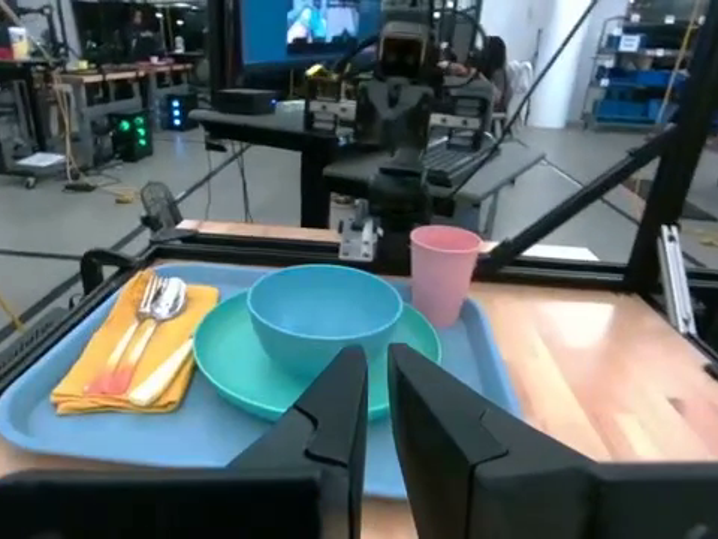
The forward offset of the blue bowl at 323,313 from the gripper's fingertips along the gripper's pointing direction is 0.37 meters.
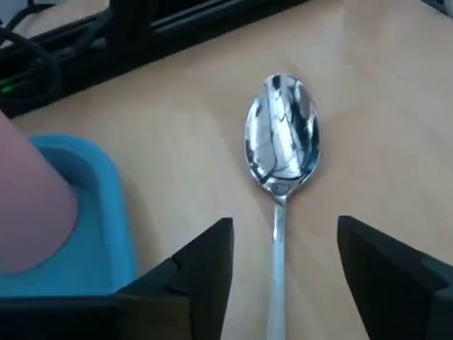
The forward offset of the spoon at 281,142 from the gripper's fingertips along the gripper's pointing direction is 0.06 meters.
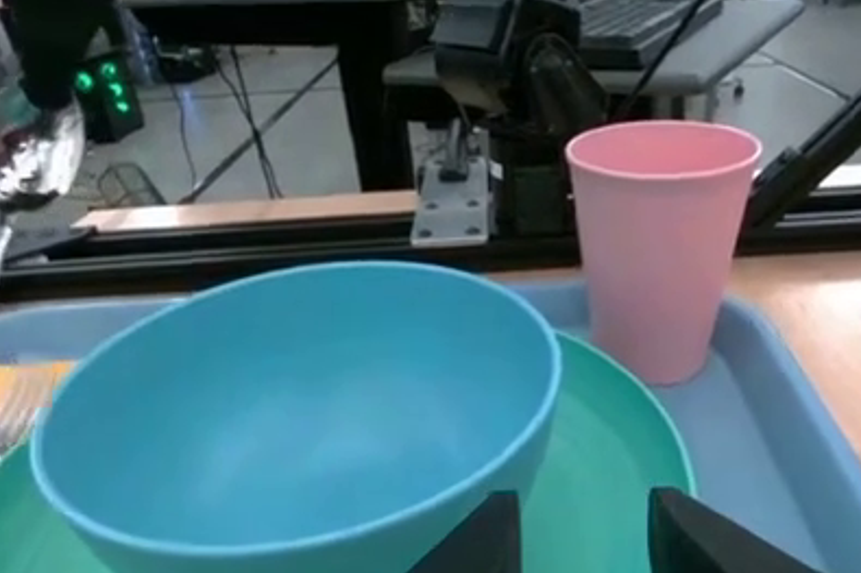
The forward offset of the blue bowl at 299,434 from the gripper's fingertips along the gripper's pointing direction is 0.15 meters.
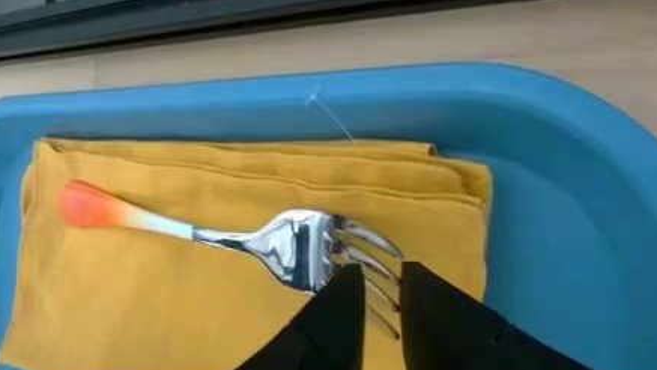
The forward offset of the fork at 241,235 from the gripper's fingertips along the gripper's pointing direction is 0.06 meters.
